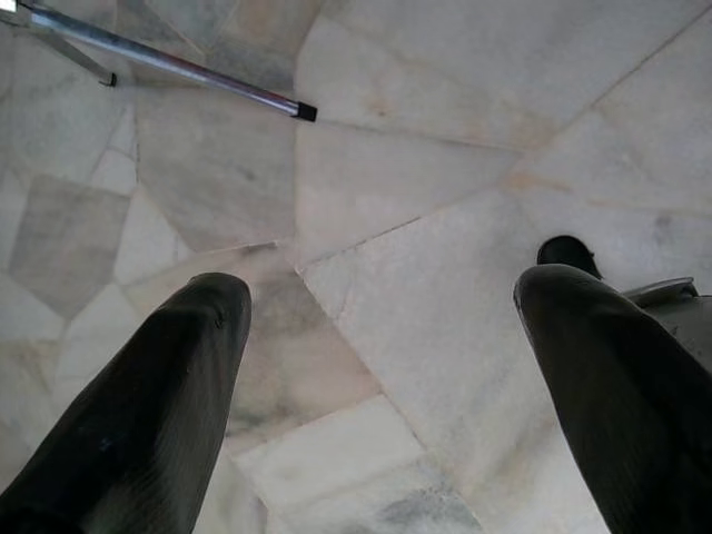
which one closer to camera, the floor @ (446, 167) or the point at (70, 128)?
The floor @ (446, 167), by the look of it.

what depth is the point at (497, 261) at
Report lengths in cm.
It's roughly 61.9 cm from the lens.

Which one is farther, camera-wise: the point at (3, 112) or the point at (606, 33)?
the point at (3, 112)

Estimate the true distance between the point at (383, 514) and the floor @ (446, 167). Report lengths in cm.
It's about 52.9 cm.

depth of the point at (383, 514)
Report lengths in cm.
The point at (383, 514) sits about 69.7 cm away.

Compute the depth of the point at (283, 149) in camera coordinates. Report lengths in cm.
Maybe 69.3 cm.

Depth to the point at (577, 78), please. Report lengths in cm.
Depth: 58.1 cm.

